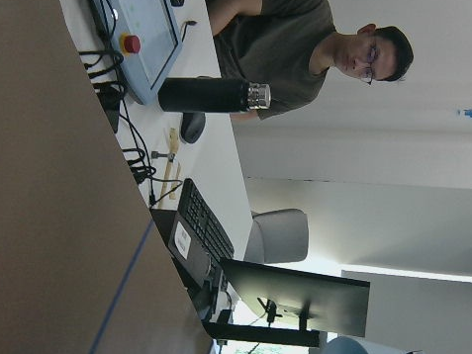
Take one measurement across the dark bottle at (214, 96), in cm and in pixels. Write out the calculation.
Physical size ≈ 6.7 cm
Edges: (214, 78), (214, 112)
Size in pixels = 112 - 78 = 34 px
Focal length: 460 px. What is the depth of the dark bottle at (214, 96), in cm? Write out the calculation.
Distance from the camera = focal length × physical size / size in pixels = 460 × 6.7 / 34 = 90.6 cm
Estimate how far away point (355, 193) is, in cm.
235.9
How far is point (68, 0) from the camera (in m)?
0.657
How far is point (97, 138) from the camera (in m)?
0.573
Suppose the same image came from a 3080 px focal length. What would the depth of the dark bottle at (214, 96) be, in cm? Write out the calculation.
Distance from the camera = focal length × physical size / size in pixels = 3080 × 6.7 / 34 = 606.9 cm
